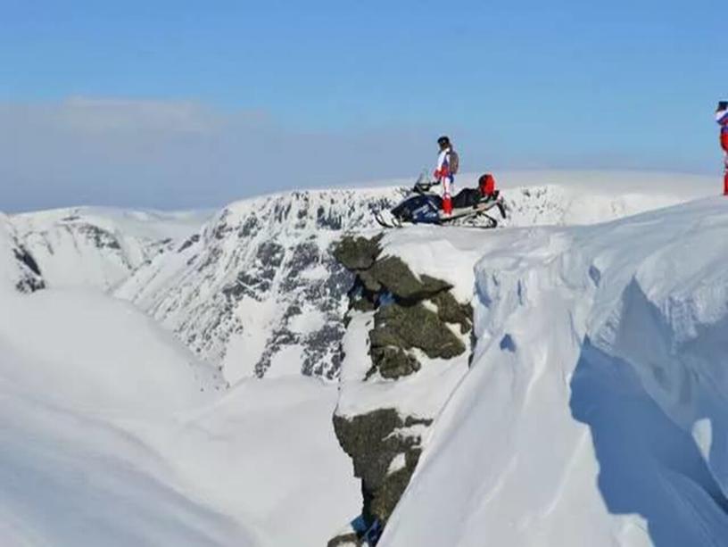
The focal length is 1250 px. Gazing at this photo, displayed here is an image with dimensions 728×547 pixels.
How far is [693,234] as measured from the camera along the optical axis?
11.9m

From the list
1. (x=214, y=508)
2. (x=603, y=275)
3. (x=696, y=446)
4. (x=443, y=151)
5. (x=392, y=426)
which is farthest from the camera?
(x=214, y=508)

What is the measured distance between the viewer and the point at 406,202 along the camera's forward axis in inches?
1105

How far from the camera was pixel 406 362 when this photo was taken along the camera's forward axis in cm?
2273

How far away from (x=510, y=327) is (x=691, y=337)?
8274 millimetres

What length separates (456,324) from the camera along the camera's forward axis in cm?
2258

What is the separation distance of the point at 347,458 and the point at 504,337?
835 inches

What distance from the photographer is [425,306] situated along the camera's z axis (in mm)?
22922

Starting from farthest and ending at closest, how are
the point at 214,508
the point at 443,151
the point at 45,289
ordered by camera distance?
the point at 45,289 → the point at 214,508 → the point at 443,151

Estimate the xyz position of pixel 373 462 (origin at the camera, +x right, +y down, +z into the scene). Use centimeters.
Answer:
(16, 329, 2173)

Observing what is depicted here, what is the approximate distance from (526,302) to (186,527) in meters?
19.6

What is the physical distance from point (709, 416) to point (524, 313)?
8.08 metres

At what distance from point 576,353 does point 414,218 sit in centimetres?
1338

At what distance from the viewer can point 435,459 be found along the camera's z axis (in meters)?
18.2

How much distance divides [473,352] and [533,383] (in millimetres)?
4672

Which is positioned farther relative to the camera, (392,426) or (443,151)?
(443,151)

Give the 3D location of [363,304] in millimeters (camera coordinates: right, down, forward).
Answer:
(-9, 653, 26109)

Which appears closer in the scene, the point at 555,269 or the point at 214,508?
the point at 555,269

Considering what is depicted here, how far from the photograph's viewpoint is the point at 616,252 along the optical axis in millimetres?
14211

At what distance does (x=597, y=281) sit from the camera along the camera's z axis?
47.9 feet

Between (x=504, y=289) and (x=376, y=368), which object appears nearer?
(x=504, y=289)

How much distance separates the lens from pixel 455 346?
73.4ft

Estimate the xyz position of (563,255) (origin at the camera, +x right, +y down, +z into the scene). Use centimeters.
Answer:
(268, -24, 1677)
